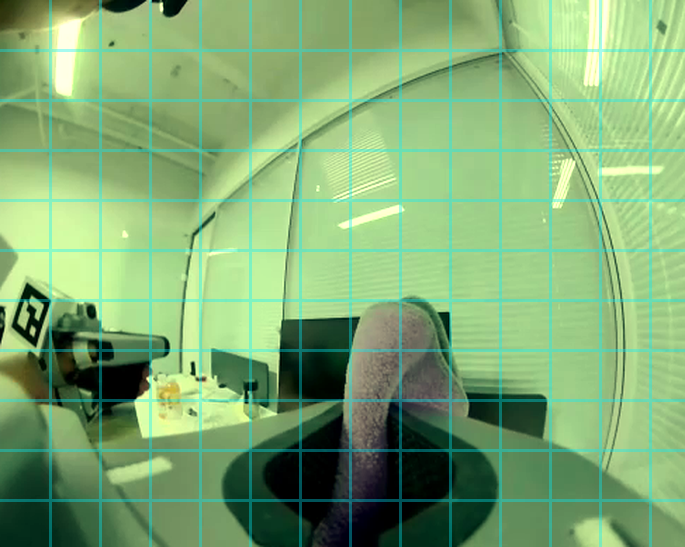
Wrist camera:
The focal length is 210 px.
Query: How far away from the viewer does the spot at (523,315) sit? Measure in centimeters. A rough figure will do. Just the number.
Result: 47
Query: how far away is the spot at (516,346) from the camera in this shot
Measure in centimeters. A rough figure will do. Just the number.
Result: 46
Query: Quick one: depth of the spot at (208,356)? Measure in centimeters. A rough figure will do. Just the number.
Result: 166
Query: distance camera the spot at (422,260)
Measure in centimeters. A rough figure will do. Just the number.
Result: 70
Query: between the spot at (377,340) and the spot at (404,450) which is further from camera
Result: spot at (377,340)
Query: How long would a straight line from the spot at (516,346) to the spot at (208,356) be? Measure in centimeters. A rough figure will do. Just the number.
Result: 212
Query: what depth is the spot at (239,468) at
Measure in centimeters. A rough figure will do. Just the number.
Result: 4
